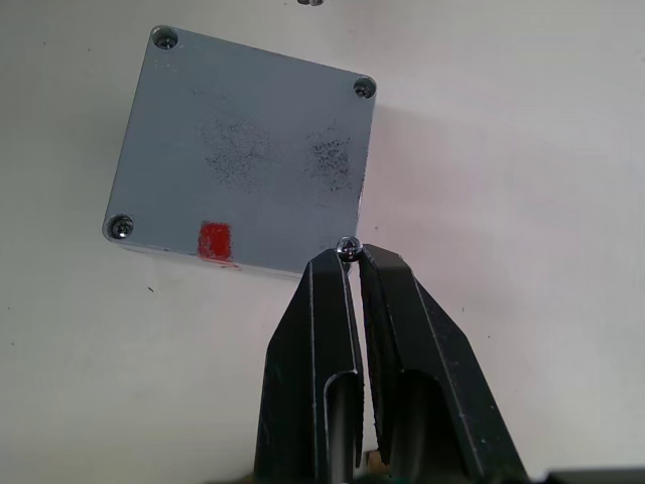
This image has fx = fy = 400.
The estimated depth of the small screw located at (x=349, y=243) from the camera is 4 inches.
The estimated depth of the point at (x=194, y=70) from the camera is 5 inches.
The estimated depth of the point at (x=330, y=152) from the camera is 5 inches.
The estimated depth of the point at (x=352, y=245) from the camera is 4 inches.
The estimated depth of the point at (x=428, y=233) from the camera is 7 inches.
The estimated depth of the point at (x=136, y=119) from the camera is 5 inches.
